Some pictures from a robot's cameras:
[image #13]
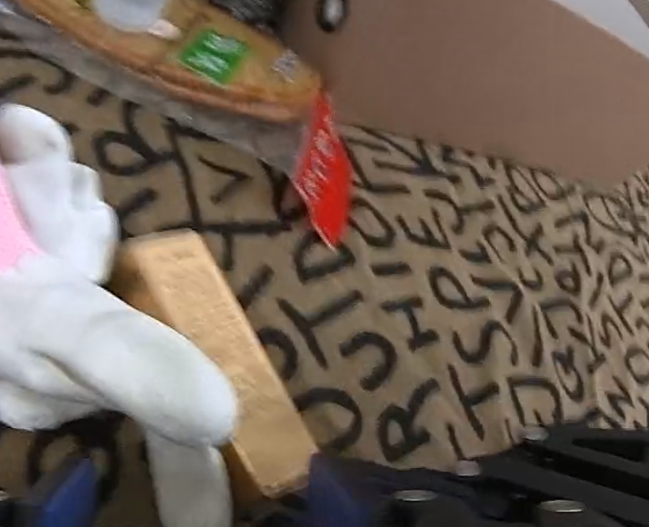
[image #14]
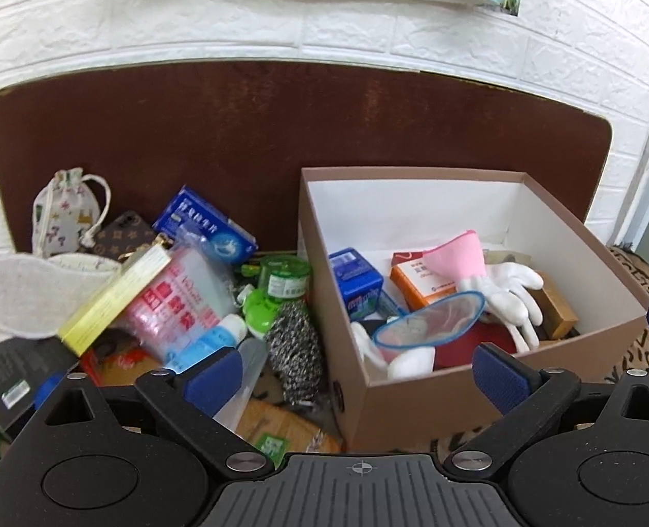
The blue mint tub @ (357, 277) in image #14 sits 0.376 meters from the camera.
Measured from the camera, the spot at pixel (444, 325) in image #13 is 0.303 meters away.
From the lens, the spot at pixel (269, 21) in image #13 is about 0.358 meters away.
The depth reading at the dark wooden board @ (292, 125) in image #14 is 0.389 meters.
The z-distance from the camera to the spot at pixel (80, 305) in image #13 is 0.161 meters.
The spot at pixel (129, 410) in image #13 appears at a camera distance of 0.150 meters.
